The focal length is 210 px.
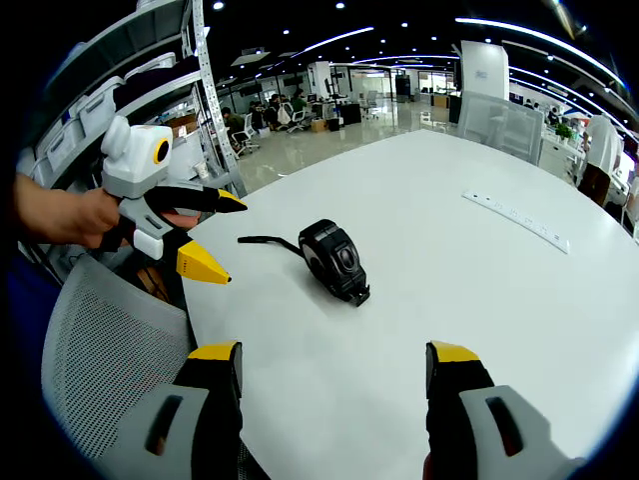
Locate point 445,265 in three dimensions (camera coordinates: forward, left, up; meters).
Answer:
(0.278, -0.174, -0.029)

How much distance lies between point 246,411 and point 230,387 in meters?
0.175

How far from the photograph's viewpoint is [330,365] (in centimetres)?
20.4

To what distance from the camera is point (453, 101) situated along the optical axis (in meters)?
3.741

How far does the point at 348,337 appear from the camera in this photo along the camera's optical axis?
228 mm

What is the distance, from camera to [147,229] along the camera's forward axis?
0.126m

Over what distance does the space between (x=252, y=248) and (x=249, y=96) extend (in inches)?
268.88

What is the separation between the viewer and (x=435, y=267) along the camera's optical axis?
0.917 feet

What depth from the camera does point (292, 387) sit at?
0.190 metres

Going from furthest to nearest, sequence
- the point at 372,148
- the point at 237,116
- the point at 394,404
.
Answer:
1. the point at 237,116
2. the point at 372,148
3. the point at 394,404

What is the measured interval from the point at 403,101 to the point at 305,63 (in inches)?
131.02

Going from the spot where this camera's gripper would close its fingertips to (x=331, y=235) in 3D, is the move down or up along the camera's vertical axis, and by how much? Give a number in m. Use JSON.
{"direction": "up", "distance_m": 0.073}

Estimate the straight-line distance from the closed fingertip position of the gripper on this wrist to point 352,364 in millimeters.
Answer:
104

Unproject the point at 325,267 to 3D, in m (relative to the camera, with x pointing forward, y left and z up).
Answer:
(0.243, 0.002, -0.025)

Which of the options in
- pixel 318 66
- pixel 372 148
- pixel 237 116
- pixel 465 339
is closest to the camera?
pixel 465 339

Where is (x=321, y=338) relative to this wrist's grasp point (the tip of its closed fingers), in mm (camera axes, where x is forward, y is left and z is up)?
(106, 11, -47)

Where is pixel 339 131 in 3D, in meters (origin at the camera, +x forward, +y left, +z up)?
(4.309, -0.276, 2.576)

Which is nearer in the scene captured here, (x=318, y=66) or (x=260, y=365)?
(x=260, y=365)

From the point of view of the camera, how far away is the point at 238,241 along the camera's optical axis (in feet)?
1.307

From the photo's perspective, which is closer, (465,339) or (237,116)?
(465,339)

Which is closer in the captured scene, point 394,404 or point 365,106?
point 394,404

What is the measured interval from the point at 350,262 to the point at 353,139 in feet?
13.073

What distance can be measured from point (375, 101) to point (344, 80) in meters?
1.139

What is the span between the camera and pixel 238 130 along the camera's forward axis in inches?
155.00

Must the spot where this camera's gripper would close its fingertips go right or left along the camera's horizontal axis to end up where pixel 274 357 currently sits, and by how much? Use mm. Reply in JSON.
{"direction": "left", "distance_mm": 67}

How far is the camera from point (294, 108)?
4781 millimetres

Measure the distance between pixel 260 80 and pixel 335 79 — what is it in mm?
2330
